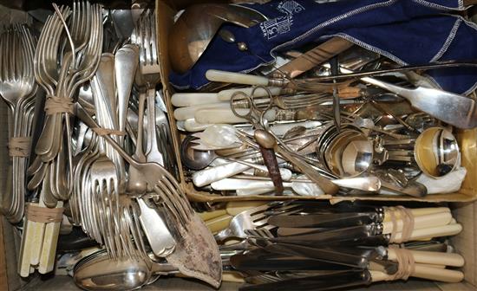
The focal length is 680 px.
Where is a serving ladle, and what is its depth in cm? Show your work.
Location: (436, 151)
Endpoints: (434, 127), (439, 177)
Span in pixels = √((439 - 434)² + (177 - 127)²) = 50 px
Physical span ≈ 5.7 cm
Depth = focal length · physical span / span in pixels = 680 · 5.7 / 50 = 77.5 cm
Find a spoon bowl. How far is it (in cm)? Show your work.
Location: (194, 155)
Endpoints: (180, 144), (208, 164)
Span in pixels = √((208 - 180)² + (164 - 144)²) = 34 px
Physical span ≈ 4.1 cm
Depth = focal length · physical span / span in pixels = 680 · 4.1 / 34 = 82.0 cm
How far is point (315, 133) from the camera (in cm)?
79.1
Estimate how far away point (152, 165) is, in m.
0.773
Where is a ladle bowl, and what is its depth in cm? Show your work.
Location: (204, 30)
Endpoints: (169, 52), (245, 7)
Span in pixels = √((245 - 169)² + (52 - 7)²) = 88 px
Physical span ≈ 10.4 cm
Depth = focal length · physical span / span in pixels = 680 · 10.4 / 88 = 80.4 cm
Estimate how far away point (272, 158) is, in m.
0.765
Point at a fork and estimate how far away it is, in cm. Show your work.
Location: (148, 77)
Endpoints: (145, 9), (155, 162)
Span in pixels = √((155 - 145)² + (162 - 9)²) = 153 px
Physical span ≈ 18.1 cm
Depth = focal length · physical span / span in pixels = 680 · 18.1 / 153 = 80.4 cm
